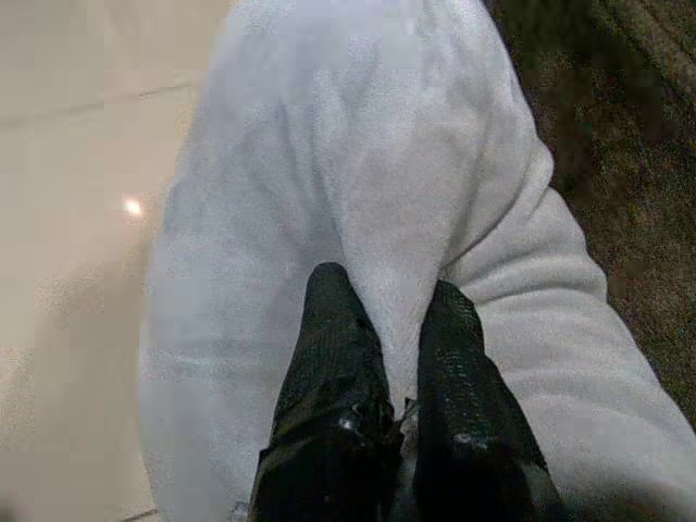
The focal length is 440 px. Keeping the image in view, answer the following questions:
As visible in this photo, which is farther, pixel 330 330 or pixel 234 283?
pixel 234 283

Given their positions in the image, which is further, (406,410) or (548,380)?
(548,380)

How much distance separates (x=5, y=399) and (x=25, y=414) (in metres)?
0.029

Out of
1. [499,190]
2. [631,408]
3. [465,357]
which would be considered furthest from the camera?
[499,190]

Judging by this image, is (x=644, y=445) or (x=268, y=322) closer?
(x=644, y=445)

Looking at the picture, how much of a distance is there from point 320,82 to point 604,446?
0.098 m

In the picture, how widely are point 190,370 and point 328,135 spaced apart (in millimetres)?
69

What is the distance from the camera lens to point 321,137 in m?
0.101

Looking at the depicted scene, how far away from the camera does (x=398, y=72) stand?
0.321ft

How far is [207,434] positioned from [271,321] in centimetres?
3.2

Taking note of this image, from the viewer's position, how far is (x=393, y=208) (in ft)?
0.268

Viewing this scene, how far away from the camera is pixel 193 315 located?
0.388 ft

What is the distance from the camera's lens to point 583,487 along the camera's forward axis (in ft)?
0.249

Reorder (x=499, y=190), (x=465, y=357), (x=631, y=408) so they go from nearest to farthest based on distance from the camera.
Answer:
(x=465, y=357), (x=631, y=408), (x=499, y=190)

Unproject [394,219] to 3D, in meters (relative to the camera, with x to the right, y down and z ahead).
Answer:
(0.008, -0.007, 0.080)

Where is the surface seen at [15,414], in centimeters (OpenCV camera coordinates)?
(-33.0, 15.6, 43.5)

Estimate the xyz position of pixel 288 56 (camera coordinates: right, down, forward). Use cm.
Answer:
(-1.6, -5.5, 11.9)

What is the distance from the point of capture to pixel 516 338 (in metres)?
0.103

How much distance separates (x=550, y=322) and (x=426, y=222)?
0.152 ft

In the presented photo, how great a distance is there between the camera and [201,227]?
12.6 cm

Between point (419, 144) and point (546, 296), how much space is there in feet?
0.178

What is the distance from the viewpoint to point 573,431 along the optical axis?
0.083m

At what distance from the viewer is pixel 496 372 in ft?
0.208
